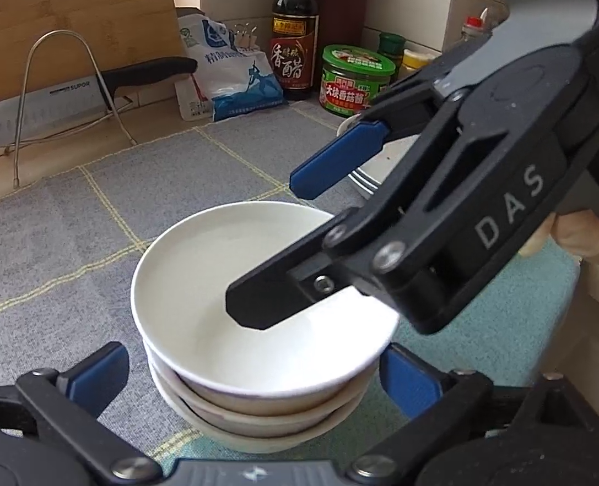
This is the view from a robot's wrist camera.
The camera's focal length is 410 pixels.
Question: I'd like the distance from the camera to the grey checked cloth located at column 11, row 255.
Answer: 0.280 metres.

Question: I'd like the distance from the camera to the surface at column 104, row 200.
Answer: 0.349 metres.

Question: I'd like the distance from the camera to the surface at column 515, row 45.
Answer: 0.112 metres.

